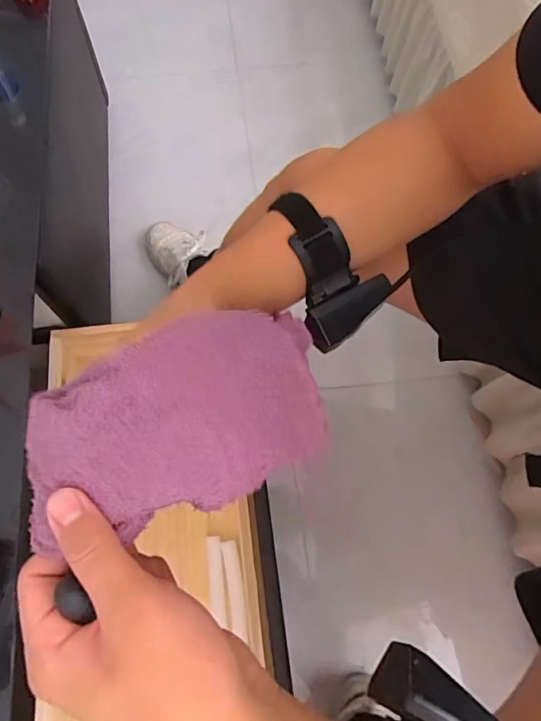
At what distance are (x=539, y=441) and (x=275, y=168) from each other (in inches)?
27.58

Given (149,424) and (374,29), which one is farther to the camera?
(374,29)

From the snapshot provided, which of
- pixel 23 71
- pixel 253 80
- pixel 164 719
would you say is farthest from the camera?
pixel 253 80

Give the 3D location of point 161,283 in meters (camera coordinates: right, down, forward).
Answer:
(-0.199, -0.145, 0.849)

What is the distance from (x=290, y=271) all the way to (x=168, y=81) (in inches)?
34.79

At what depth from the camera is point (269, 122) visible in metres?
1.00

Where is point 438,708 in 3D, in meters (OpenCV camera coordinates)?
(0.079, 0.165, 0.241)

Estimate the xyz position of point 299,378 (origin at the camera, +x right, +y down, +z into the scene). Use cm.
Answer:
(1.5, 0.8, 25.1)

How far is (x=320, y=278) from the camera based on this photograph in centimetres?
34.5

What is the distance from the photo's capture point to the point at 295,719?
0.21m

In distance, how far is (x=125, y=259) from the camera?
916 millimetres

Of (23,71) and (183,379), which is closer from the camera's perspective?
(183,379)

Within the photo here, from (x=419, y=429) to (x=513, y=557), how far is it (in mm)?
230

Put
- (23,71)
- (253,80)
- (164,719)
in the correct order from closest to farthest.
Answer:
(164,719)
(23,71)
(253,80)

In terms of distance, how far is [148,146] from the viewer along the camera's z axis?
972 millimetres

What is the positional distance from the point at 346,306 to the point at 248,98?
0.84 m

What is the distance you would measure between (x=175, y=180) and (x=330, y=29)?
485 millimetres

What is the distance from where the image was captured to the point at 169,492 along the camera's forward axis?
0.678ft

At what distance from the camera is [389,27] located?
3.152 feet

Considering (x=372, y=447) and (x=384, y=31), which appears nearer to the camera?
(x=372, y=447)

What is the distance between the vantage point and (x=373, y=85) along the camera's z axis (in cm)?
101.7

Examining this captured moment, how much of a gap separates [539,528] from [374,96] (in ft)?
2.87

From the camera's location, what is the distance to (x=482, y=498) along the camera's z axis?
0.81 meters
